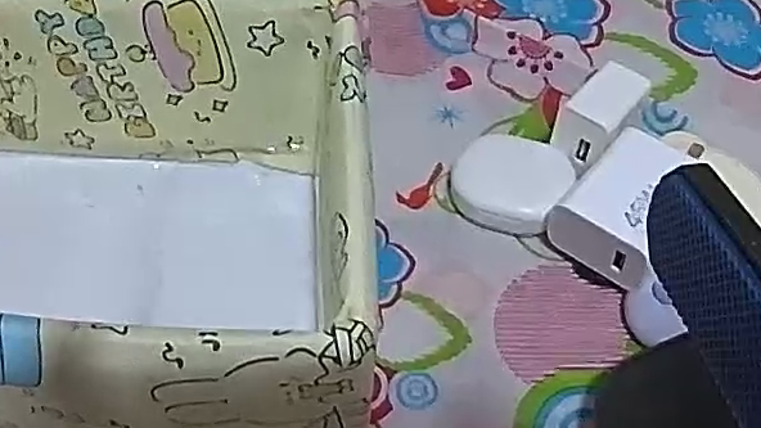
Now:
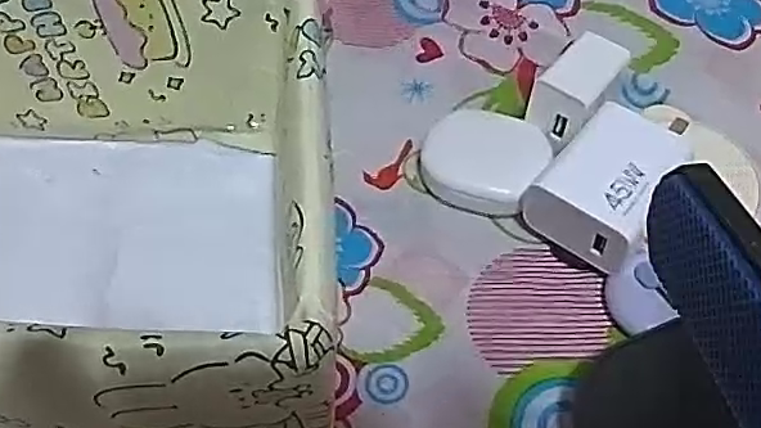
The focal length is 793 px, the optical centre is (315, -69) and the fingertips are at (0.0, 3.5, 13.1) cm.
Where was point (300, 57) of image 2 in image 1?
[342, 81]
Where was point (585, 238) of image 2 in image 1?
[606, 255]
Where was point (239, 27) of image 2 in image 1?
[282, 54]
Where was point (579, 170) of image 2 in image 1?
[601, 191]
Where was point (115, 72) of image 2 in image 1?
[162, 94]
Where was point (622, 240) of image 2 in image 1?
[640, 258]
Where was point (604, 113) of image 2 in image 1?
[625, 138]
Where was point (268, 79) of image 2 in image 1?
[308, 103]
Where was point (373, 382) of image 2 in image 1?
[404, 389]
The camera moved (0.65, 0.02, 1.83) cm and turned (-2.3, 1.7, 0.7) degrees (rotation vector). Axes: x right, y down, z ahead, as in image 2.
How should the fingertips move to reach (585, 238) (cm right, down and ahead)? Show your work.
Match in image 1: (606, 255)
Lens distortion: too large to triangulate
Depth ≈ 26.4 cm
Right of the camera ≈ 9.9 cm
Down from the camera ≈ 11.3 cm
From the fingertips = (right, down, depth) - fingertips = (9.9, 11.3, 26.4) - (0.0, 3.5, 13.1) = (9.9, 7.8, 13.3) cm
Would closing now pinch that exact spot? no
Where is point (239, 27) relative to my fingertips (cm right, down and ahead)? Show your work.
Match in image 1: (282, 54)
Lens distortion: small
Without the rotation = (282, 54) rotated by (2.3, -1.7, -0.7) degrees = (260, 22)
Parallax in x = 260 - 239 = 21 px
Pixels from centre = 260 - 315 = -55 px
Depth = (focal length · move right - pixels from centre · move ahead) / parallax = (793 · 0.65 - (-55) · 1.83) / 21 = (515.45 - (-100.65)) / 21 = 616.1 / 21 = 29.3 cm
Right of the camera = (x - centre x) · depth / focal length = (239 - 315) · 29.3 / 793 = -2.8 cm
Down from the camera = (y - centre y) · depth / focal length = (27 - (-69)) · 29.3 / 793 = 3.5 cm
From the fingertips = (right, down, depth) - fingertips = (-2.8, 3.5, 29.3) - (0.0, 3.5, 13.1) = (-2.8, 0.0, 16.2) cm
Would closing now pinch that exact spot? no
